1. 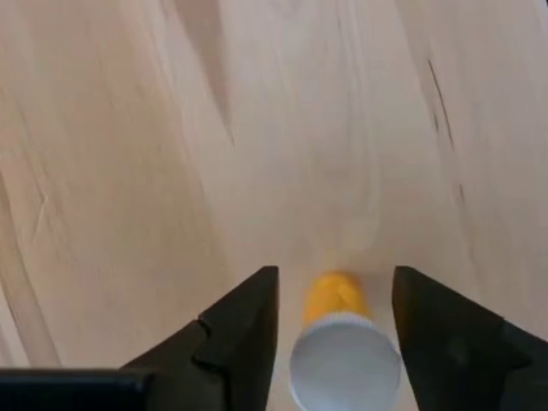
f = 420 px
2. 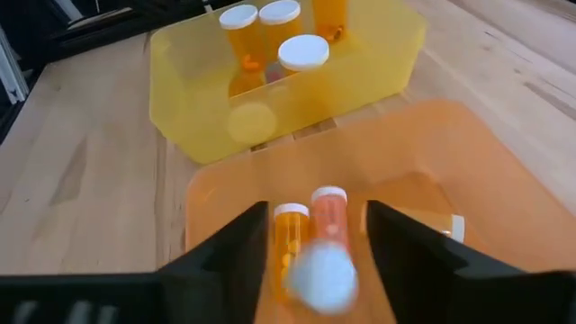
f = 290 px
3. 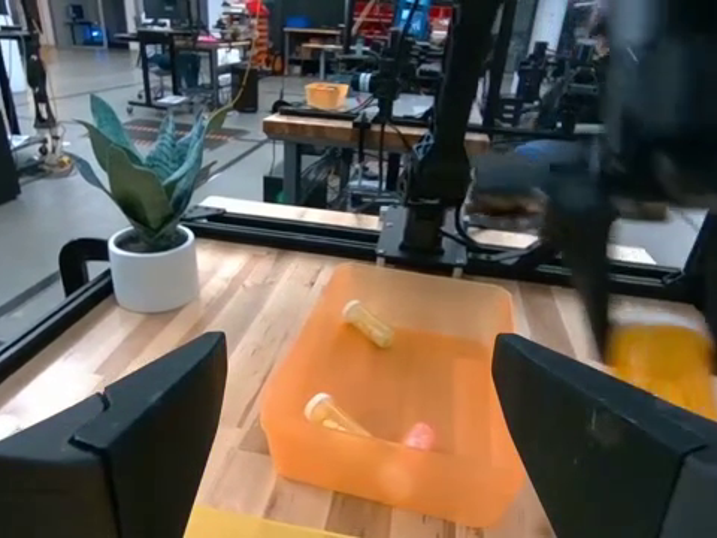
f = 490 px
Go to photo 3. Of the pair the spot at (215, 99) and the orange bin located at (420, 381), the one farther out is the spot at (215, 99).
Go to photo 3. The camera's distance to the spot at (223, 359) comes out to 100 mm.
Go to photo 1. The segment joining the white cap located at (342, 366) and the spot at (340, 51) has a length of 118 mm.
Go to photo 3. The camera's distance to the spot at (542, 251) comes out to 708 mm.
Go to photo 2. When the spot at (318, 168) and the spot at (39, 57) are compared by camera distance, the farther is the spot at (39, 57).
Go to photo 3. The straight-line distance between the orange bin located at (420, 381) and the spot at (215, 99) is 5245 mm.
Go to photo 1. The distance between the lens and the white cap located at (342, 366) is 97 mm.
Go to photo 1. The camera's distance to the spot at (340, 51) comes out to 163 mm.
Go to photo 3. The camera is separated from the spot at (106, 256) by 624 mm.
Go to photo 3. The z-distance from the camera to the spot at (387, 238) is 755 mm.
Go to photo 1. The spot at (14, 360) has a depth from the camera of 180 mm.
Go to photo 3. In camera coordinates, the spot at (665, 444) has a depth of 63 mm.
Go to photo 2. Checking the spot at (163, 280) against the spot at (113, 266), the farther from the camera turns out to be the spot at (113, 266).
